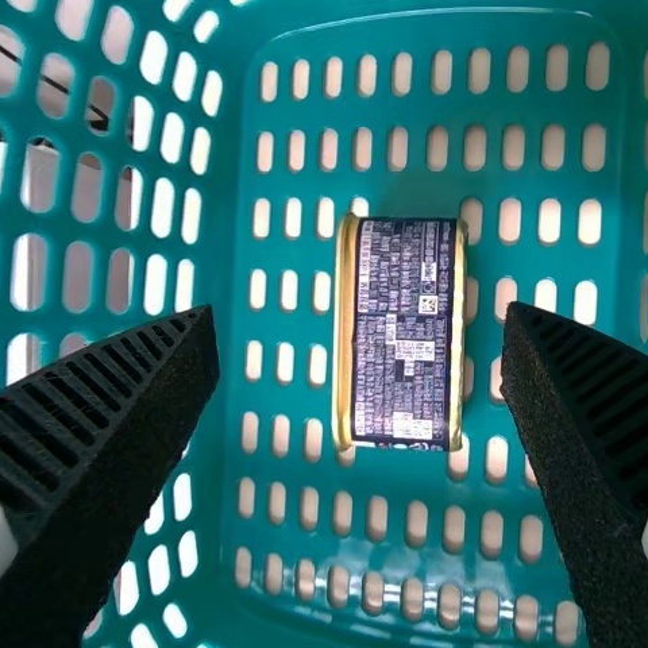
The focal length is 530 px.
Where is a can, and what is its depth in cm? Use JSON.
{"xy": [405, 335], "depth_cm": 20.2}
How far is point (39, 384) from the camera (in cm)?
9.4
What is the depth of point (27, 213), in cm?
17.1
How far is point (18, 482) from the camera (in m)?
0.075
